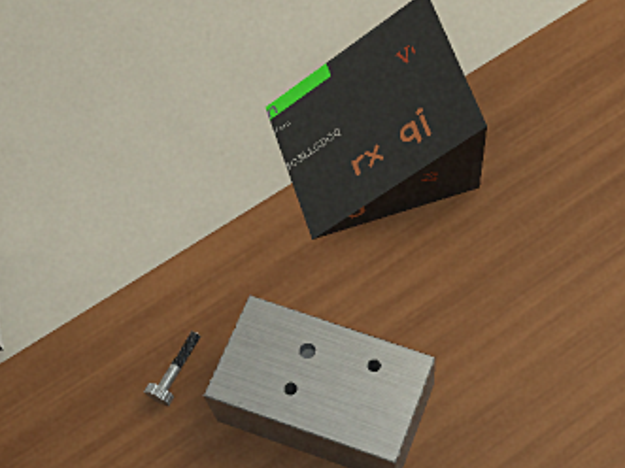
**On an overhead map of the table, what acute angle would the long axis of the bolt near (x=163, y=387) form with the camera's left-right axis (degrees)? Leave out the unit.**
62

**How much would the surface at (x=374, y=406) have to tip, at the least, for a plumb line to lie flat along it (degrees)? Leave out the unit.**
90

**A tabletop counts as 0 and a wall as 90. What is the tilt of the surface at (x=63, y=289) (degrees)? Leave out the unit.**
0

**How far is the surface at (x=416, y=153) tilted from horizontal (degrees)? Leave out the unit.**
32

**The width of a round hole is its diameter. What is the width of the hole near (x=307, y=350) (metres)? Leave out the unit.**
0.007

